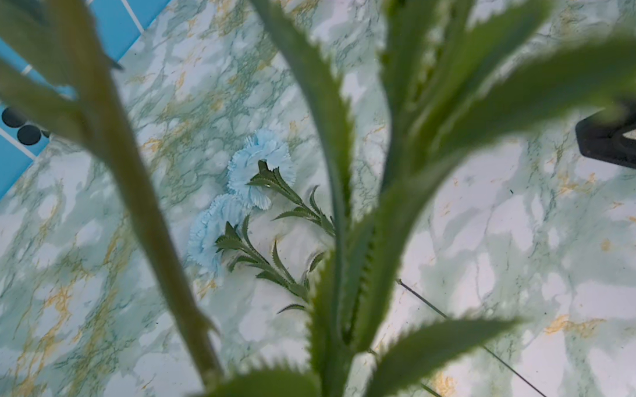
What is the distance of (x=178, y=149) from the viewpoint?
0.436 metres

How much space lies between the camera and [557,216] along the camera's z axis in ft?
1.050

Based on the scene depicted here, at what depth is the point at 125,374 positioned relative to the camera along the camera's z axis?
1.148ft

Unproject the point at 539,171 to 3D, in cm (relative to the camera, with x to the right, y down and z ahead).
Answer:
(19.0, -2.1, 33.8)

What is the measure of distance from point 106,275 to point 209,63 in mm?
253

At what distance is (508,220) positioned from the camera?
32.7cm

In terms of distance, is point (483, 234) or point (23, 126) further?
point (23, 126)

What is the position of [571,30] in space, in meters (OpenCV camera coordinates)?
(0.241, -0.149, 0.382)

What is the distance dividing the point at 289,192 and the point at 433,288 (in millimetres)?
149

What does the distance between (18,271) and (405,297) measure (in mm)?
413

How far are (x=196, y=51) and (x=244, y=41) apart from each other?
0.063 m

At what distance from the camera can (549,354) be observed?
11.15 inches

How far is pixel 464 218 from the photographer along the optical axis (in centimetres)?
33.7

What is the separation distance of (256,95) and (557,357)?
362mm

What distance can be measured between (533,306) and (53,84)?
32.6cm

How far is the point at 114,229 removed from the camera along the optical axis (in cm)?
41.5

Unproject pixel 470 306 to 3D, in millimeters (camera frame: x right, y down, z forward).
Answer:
(122, 81, 308)

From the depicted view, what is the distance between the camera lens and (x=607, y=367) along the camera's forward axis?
272mm

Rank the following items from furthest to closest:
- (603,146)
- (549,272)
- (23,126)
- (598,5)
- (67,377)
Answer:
(23,126)
(598,5)
(67,377)
(549,272)
(603,146)

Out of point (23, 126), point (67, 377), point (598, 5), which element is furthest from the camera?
point (23, 126)

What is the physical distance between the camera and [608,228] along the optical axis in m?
0.308

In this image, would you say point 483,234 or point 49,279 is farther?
point 49,279

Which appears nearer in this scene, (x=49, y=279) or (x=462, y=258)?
(x=462, y=258)
